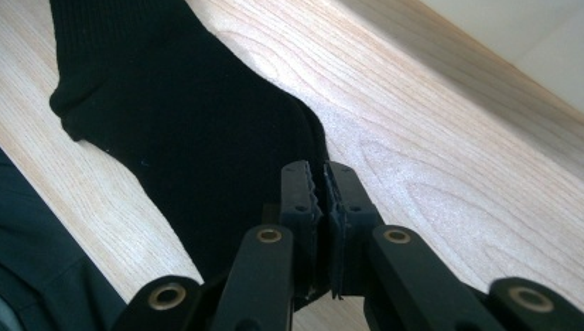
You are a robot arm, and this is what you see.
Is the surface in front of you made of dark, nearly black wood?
No, it's light wood grain.
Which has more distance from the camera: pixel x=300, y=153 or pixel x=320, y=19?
Pixel x=320, y=19
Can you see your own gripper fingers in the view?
Yes, I can.
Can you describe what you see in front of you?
A black sock lies on a pale wood-grain surface, with my dark gripper fingers at its edge. Dark fabric shows in the lower left corner, and a plain pale surface lies beyond the wood at the upper right.
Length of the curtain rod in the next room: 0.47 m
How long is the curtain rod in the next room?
0.47 m
